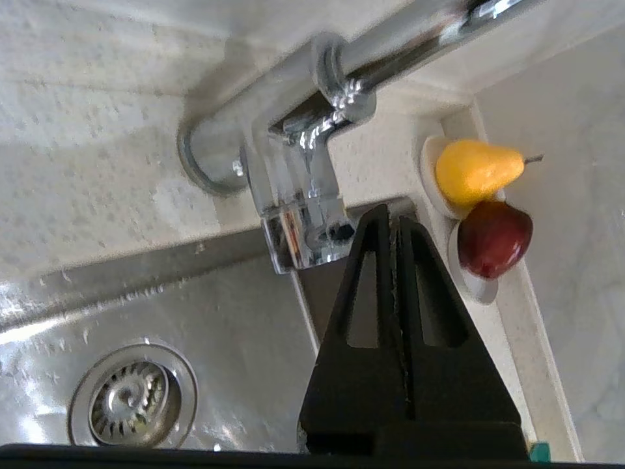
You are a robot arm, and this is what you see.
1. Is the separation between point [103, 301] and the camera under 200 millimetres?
No.
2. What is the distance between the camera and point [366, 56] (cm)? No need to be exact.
About 20 centimetres.
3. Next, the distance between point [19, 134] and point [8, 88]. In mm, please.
About 22 millimetres.
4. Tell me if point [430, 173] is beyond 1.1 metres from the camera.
No.
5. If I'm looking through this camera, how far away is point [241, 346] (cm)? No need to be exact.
About 53 centimetres.
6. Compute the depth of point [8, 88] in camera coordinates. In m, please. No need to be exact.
About 0.20 metres.
